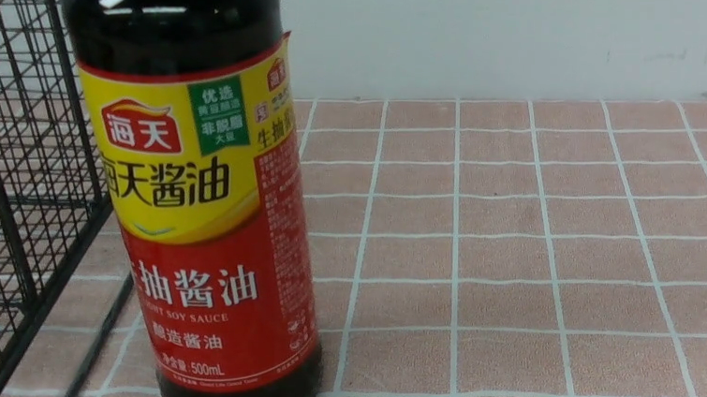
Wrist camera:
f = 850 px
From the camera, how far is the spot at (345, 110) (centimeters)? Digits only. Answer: 58.4
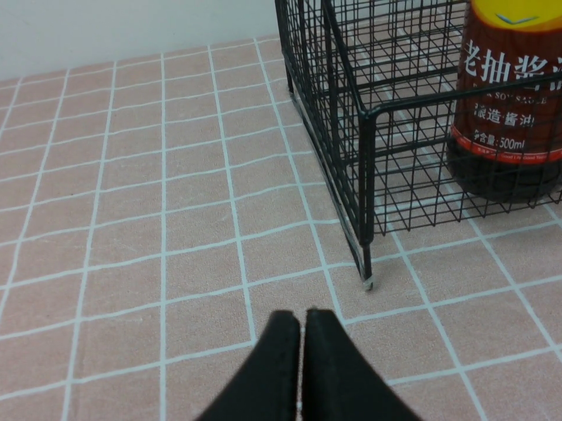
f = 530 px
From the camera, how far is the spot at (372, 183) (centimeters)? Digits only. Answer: 27.1
